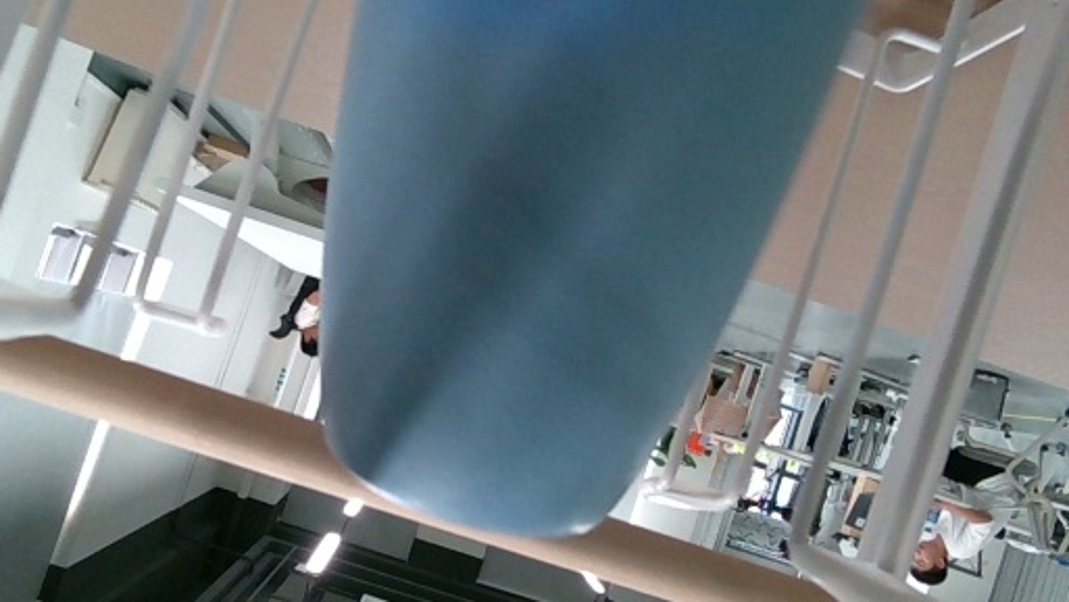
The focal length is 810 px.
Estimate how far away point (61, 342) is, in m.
0.163
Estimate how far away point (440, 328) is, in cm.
12.2
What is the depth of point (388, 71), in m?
0.118
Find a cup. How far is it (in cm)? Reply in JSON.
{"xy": [590, 171], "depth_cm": 11.2}
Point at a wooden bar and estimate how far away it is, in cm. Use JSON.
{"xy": [132, 384], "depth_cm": 16.2}
